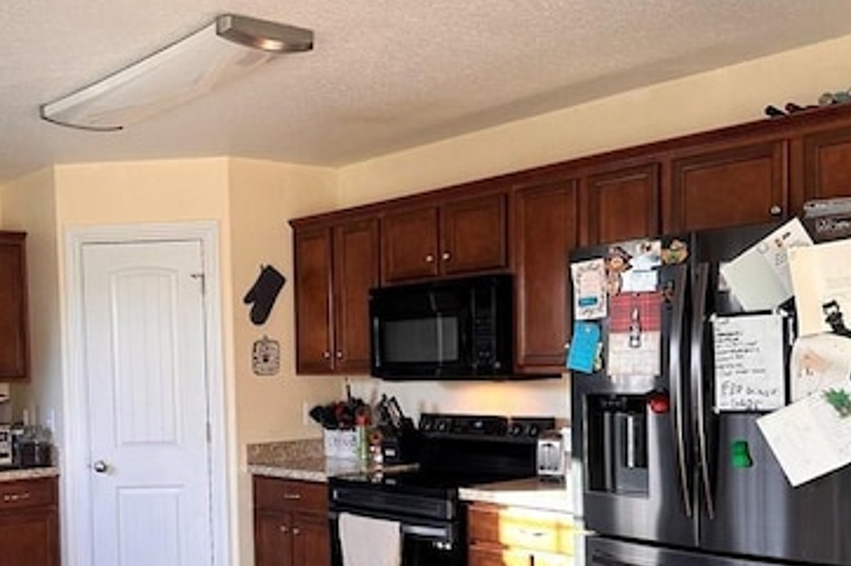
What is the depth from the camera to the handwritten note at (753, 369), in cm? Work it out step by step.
Opposite edges: (749, 314), (749, 412)
Physical size parallel to the image plane ≈ 26.3 cm
Size in pixels = 412 - 314 = 98 px
Focal length ≈ 1070 px
Distance from the camera = focal length * physical size / size in pixels = 1070 * 26.3 / 98 = 287.2 cm
